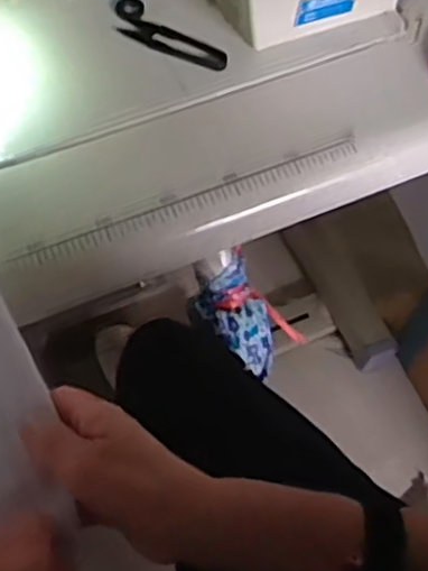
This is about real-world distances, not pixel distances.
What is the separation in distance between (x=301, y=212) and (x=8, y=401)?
10.22 inches

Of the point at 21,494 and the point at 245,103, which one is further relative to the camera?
the point at 245,103

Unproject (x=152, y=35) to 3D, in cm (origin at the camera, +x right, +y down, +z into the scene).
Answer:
(-5.2, -21.3, 62.6)

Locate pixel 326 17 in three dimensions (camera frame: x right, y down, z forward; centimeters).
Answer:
(9.6, -22.7, 62.5)

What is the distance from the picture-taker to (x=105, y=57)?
2.007ft

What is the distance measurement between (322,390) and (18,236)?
93.2cm

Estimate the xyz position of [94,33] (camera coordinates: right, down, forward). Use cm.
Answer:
(-10.1, -21.3, 62.0)

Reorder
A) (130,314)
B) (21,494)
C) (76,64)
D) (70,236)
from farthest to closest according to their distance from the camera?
(130,314), (76,64), (70,236), (21,494)

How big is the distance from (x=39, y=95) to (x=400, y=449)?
3.120ft

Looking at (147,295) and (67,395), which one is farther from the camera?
(147,295)

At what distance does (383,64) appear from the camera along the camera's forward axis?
64.4 cm

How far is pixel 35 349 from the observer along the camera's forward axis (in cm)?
119.2

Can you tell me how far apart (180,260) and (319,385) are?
2.814ft

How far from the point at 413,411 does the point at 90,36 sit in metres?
0.92

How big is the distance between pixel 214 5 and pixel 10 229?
0.922ft

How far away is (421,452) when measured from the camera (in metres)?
1.30

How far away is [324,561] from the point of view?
0.42 meters

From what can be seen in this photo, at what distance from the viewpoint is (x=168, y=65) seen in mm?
613

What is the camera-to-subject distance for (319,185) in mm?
585

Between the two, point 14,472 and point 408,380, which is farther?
point 408,380

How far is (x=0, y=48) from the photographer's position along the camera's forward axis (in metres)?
0.61

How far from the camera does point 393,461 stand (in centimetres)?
132.2

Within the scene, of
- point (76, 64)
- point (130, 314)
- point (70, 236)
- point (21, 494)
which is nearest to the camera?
point (21, 494)
